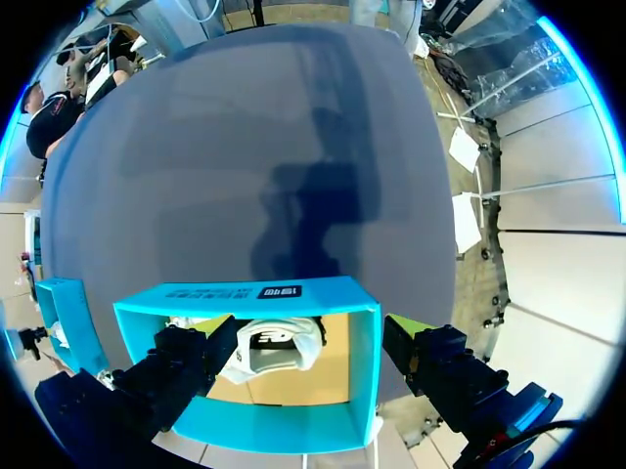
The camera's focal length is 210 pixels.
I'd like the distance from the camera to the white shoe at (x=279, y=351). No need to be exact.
about 11 in
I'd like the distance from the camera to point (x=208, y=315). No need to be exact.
about 8 in
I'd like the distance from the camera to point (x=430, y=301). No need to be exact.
about 14 in
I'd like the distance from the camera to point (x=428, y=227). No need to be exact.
about 14 in
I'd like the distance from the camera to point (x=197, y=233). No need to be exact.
about 13 in
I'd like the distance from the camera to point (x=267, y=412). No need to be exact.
about 12 in
